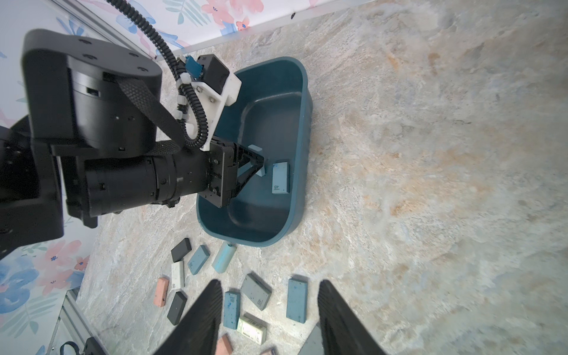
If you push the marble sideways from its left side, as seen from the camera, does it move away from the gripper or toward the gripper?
Away from the gripper
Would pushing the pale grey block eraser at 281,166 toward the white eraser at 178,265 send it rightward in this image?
No
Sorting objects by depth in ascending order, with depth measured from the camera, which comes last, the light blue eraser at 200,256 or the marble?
The light blue eraser
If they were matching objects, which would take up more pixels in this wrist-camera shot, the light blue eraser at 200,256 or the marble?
The marble
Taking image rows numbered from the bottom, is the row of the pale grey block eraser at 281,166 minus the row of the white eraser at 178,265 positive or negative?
Positive
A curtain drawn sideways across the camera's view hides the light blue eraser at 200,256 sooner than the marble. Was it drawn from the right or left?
Left
